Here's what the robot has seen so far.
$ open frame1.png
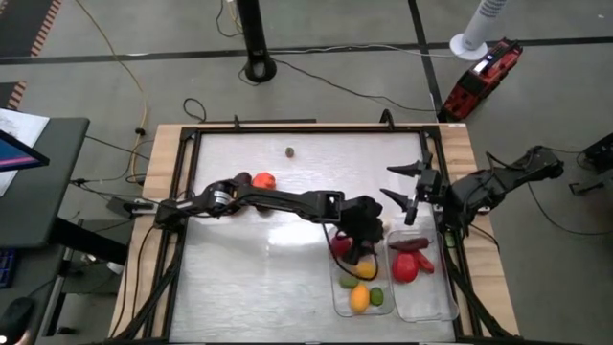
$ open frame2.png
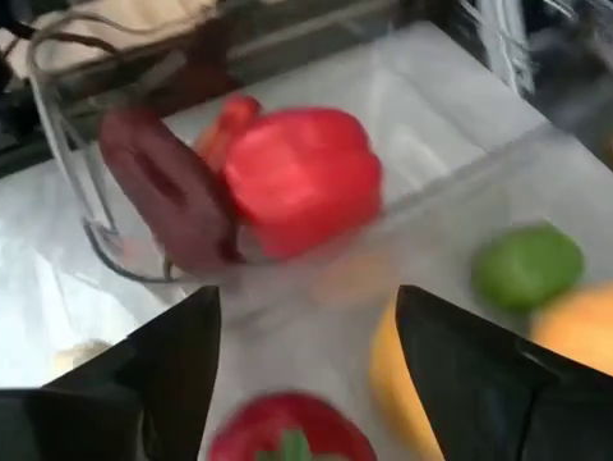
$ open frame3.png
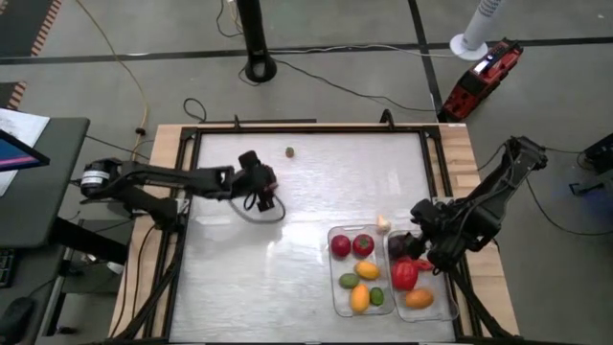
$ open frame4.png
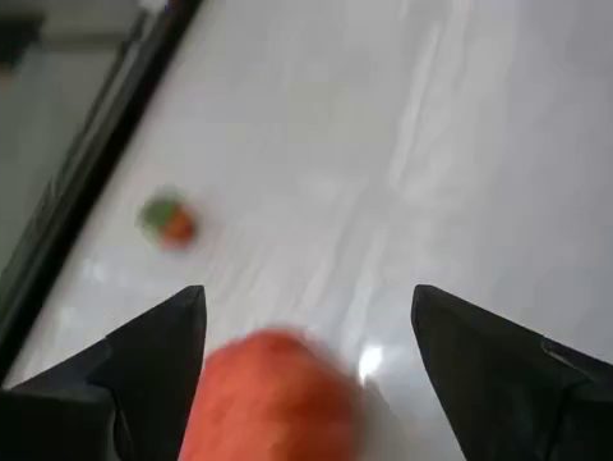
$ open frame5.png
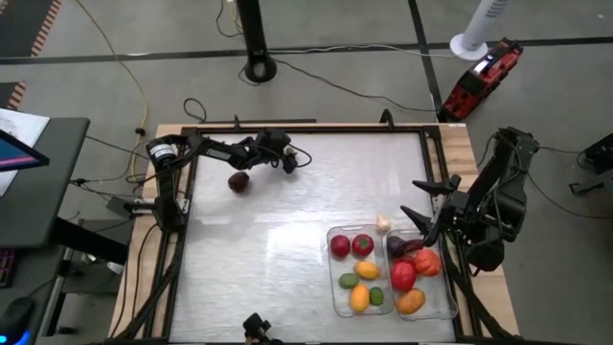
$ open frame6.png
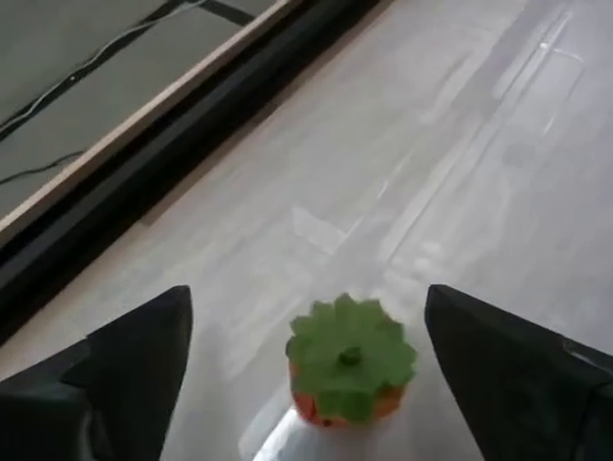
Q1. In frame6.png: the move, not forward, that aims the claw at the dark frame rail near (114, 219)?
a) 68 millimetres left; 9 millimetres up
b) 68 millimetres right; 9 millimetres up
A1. a) 68 millimetres left; 9 millimetres up

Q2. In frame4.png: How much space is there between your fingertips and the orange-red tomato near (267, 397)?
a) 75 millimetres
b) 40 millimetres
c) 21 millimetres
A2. a) 75 millimetres

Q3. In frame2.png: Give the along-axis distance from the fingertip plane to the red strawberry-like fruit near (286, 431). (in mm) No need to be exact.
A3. 14 millimetres.

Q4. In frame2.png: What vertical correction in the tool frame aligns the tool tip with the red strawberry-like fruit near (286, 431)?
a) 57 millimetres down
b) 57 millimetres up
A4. a) 57 millimetres down

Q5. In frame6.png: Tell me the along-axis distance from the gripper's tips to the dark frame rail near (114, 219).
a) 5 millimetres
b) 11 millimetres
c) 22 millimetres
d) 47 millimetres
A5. d) 47 millimetres

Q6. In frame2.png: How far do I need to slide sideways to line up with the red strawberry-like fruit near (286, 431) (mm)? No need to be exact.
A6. 5 millimetres left.

